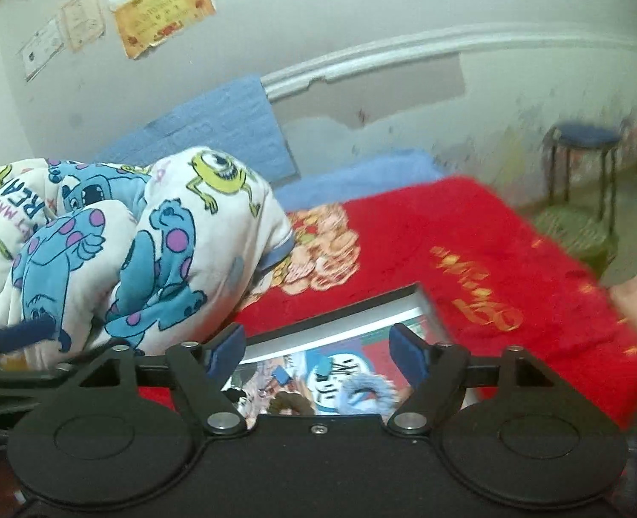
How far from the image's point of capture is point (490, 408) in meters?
0.055

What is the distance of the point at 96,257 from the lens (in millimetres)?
421

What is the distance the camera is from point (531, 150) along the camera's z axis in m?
1.098

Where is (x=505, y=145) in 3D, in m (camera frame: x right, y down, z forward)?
(0.776, -0.463, 1.091)

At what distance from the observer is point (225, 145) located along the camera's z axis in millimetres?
1057

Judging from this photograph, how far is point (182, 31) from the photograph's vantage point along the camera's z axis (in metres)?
0.828

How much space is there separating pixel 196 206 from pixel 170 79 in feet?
2.648

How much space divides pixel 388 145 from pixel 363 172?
0.301m

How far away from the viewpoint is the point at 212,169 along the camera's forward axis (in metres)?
0.517

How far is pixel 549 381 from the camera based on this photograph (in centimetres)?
6.2

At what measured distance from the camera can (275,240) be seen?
60.0 centimetres

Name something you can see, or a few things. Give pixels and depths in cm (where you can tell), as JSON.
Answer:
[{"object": "blue binder clip", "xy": [281, 375], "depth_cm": 36.7}, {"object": "folded monster-print blanket", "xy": [120, 239], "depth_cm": 46.3}, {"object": "red bedspread", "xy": [469, 247], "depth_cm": 45.7}, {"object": "shallow black box", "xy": [328, 320], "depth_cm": 39.3}, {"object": "brown hair tie", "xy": [292, 403]}, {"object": "teal binder clip", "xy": [323, 367], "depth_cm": 36.3}]

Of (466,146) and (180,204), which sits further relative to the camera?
(466,146)

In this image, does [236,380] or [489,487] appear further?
[236,380]

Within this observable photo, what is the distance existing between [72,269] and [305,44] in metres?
0.962

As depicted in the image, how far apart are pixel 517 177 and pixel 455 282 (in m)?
1.101

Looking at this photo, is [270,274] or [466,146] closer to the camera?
[270,274]

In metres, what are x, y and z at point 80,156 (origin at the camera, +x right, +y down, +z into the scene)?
(-1.014, -0.426, 1.018)
